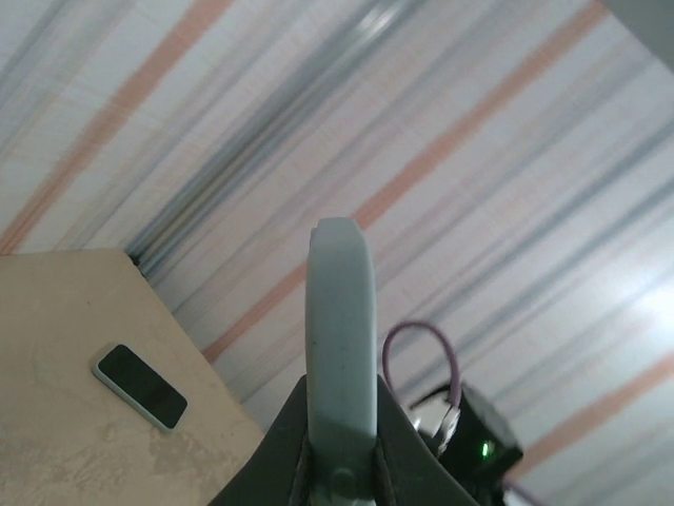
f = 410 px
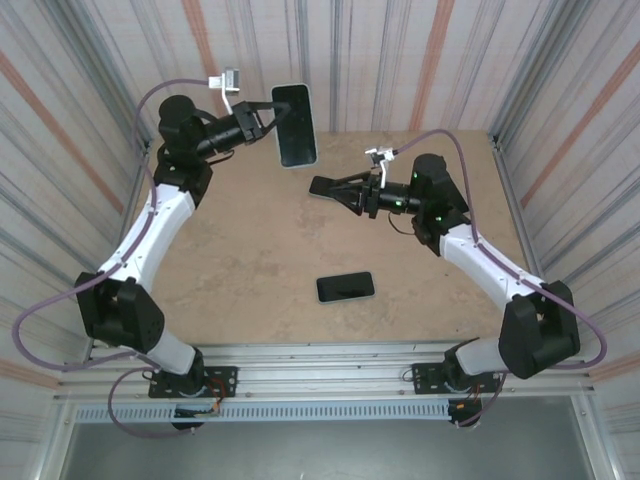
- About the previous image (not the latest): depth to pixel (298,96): 30.3 inches.
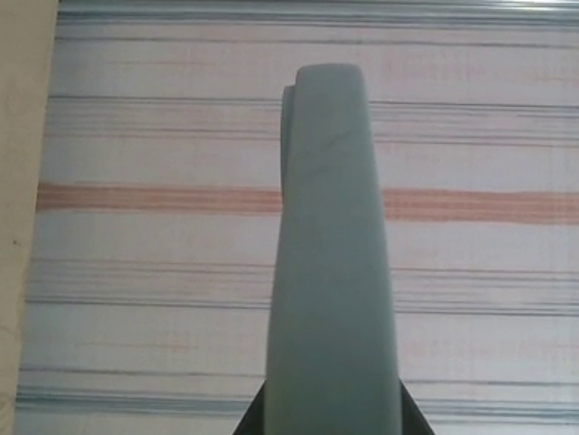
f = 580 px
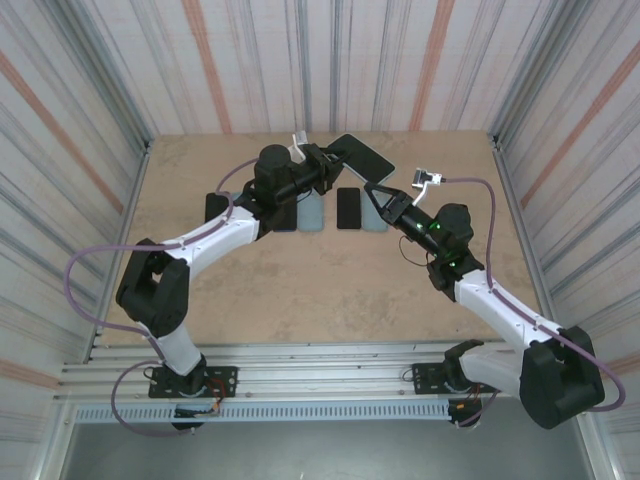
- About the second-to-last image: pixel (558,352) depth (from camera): 24.7 inches.
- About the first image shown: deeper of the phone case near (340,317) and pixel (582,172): Pixel (582,172).
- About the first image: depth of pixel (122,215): 28.8 inches.
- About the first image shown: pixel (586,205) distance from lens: 27.3 inches.
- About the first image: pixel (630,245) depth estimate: 26.9 inches.
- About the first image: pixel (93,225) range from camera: 27.3 inches.
